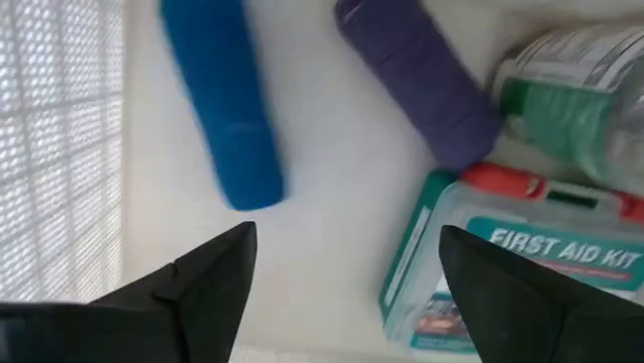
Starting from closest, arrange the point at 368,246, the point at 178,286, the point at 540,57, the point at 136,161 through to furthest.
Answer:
the point at 178,286, the point at 540,57, the point at 136,161, the point at 368,246

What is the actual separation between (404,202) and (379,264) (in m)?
0.049

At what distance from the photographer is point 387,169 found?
0.657ft

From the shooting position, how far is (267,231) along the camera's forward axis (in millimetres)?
211

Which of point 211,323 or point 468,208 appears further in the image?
point 468,208

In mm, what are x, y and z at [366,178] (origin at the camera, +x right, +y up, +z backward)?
(26, 3, -202)

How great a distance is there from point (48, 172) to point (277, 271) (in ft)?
0.453

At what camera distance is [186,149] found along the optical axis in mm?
185

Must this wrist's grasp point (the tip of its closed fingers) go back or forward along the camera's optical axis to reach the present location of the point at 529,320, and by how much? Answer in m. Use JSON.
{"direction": "back", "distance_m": 0.041}

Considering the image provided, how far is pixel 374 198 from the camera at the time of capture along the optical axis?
0.207 meters

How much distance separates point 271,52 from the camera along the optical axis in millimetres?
169

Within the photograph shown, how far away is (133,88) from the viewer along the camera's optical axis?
0.558 ft

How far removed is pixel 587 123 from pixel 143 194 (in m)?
0.222

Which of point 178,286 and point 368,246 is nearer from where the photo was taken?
point 178,286

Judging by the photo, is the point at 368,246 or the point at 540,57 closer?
the point at 540,57

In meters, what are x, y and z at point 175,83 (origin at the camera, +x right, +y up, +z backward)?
(-0.078, 0.053, -0.171)

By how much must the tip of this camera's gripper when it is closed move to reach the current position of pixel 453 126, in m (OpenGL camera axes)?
(0.053, 0.047, -0.048)

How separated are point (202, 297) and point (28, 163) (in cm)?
10.9

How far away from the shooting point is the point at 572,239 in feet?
0.572

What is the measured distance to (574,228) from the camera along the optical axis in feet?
0.565

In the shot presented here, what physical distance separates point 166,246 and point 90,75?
0.110m

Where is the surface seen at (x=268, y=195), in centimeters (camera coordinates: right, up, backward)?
(-3.3, -0.6, -19.0)

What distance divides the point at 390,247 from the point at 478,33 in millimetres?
137

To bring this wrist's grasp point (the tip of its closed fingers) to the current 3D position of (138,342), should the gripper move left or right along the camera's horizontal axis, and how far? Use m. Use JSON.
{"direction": "left", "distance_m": 0.037}

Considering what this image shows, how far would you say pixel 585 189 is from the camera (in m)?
0.181

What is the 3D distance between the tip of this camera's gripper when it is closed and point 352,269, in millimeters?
126

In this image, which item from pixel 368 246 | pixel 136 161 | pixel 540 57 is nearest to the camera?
pixel 540 57
